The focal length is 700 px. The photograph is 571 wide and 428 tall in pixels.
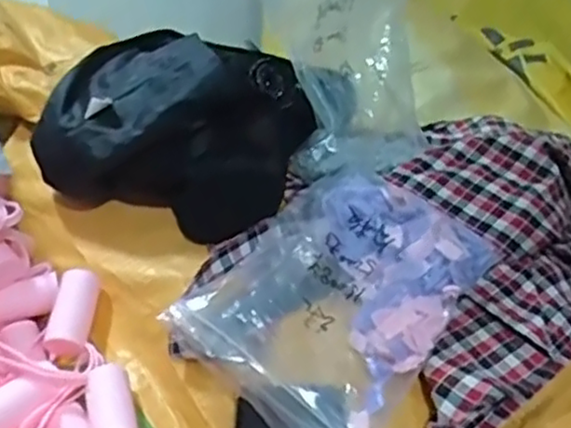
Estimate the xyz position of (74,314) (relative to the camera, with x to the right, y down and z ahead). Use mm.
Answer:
(-160, 77, 534)

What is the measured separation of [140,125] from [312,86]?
0.143m

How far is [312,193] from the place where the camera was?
601 mm

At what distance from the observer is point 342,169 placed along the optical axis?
617 mm

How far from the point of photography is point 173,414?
1.647 feet

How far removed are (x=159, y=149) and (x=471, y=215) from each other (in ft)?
0.894

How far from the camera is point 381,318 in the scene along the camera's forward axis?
51.3 cm

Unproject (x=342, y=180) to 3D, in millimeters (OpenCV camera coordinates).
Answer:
(49, -30, 609)

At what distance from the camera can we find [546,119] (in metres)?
0.929

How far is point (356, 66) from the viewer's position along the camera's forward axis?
0.640 meters

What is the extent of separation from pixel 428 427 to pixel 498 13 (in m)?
0.962

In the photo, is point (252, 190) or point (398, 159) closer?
point (252, 190)

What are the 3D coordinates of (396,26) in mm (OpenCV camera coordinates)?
(96, -162, 605)

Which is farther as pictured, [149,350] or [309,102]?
[309,102]

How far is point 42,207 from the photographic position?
647 millimetres

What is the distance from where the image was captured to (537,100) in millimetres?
950

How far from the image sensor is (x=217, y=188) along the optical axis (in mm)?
549

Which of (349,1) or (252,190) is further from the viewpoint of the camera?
(349,1)

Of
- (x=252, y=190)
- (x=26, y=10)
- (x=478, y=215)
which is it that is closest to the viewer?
(x=252, y=190)

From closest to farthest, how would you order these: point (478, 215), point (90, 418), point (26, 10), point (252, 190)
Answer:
1. point (90, 418)
2. point (252, 190)
3. point (478, 215)
4. point (26, 10)

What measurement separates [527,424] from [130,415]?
0.925ft

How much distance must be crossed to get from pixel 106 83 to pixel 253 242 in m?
0.188

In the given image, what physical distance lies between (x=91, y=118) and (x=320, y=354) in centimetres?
26.3
